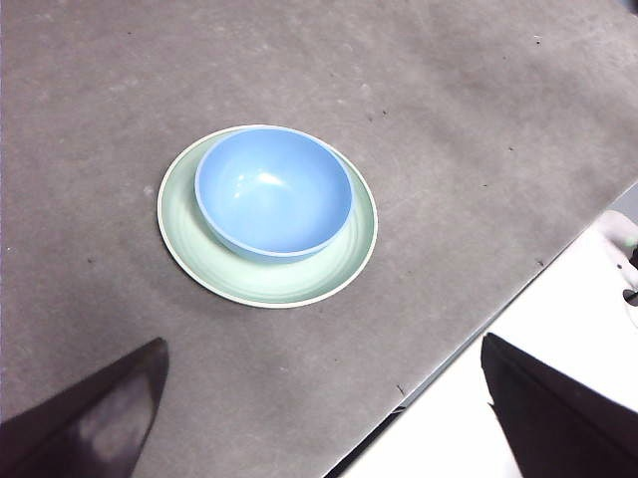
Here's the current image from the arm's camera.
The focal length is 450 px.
Q: How far must you still advance to be level with the green plate @ 275,286? Report lengths in cm.
A: 25.3 cm.
Q: What is the current distance between the fingertips and the blue bowl @ 273,188? Report lengths in cm.
A: 33.8 cm.
Q: Checking alignment with the green plate @ 275,286: does the arm go left or right?
A: Left.
